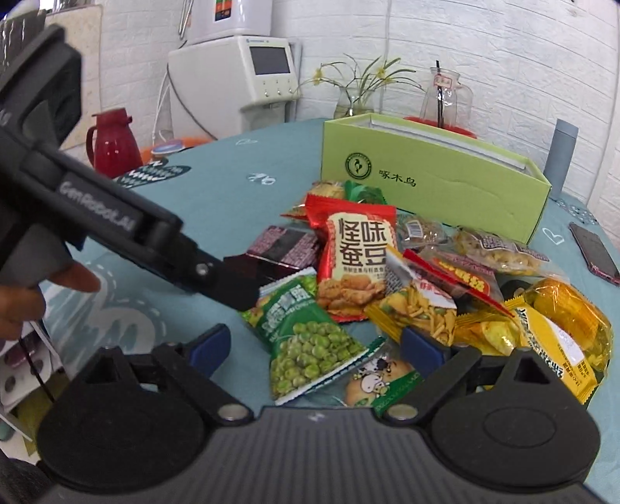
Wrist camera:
closer one? point (306, 178) / point (479, 175)
1) point (479, 175) 2) point (306, 178)
Answer: 1)
Roughly how far is point (163, 248) from point (374, 125) in the actual scene?
1) 0.83 m 2) 0.45 m 3) 1.52 m 4) 0.25 m
Answer: 2)
Roughly how much farther back than point (163, 248) is point (272, 142)?
1) 0.92 m 2) 0.49 m
Answer: 2)
What distance is point (374, 125) from the camera at?
1) 0.45 m 2) 0.21 m 3) 2.17 m 4) 0.99 m
Answer: 1)
Estimate the distance that separates point (479, 175) and point (306, 178).
1) 0.16 m 2) 0.24 m 3) 0.36 m 4) 0.11 m
Answer: 2)
How far would I have to move to get from point (104, 191) to point (272, 142) in a straight line?
1) 0.27 m 2) 1.14 m 3) 0.55 m 4) 0.13 m
Answer: 3)
